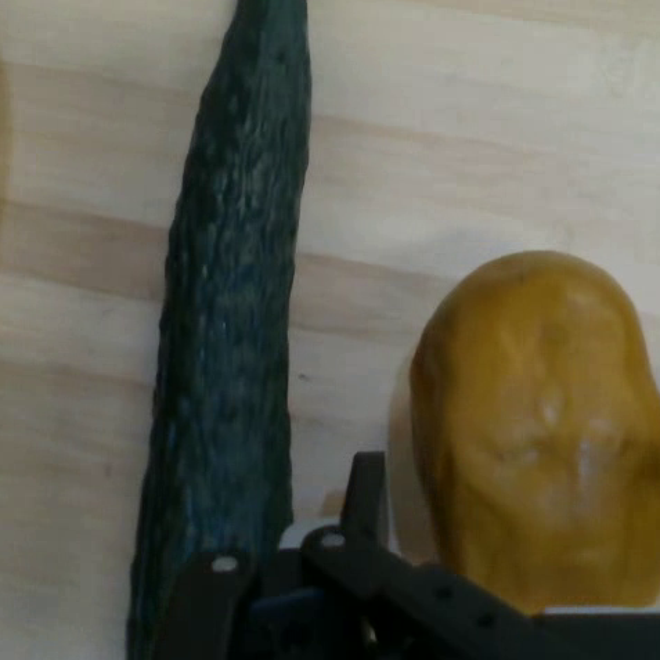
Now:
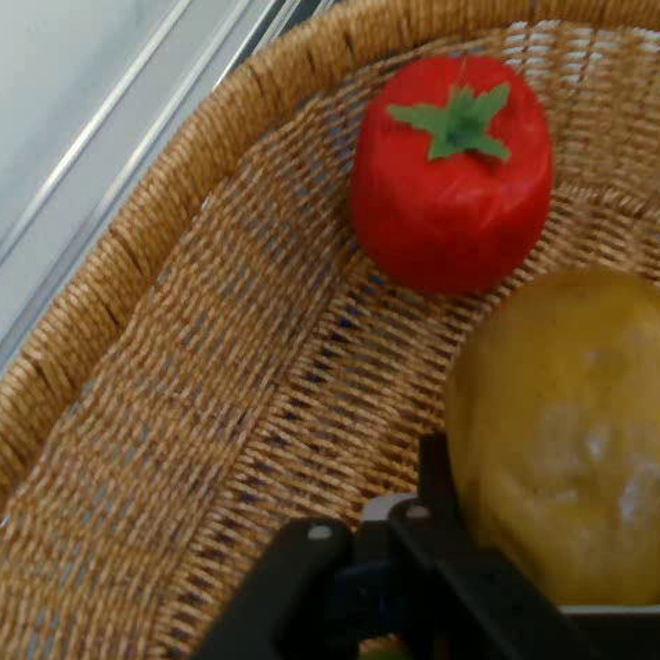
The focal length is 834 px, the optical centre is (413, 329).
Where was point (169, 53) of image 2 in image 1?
out of view
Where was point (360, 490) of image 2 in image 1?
out of view
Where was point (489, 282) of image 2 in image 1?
out of view
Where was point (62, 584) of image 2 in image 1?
out of view
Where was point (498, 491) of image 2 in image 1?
moved
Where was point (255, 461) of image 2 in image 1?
out of view
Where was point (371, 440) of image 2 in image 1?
out of view
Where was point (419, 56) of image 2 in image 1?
out of view
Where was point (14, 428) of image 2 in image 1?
out of view
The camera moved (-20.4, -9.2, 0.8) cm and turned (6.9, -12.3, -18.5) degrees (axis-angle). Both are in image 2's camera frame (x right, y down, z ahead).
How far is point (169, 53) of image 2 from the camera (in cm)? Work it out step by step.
Same point in image 1: out of view, so can't triangulate
Depth ≈ 39.1 cm
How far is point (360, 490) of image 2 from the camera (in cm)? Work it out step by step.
Same point in image 1: out of view, so can't triangulate
Depth ≈ 27.7 cm
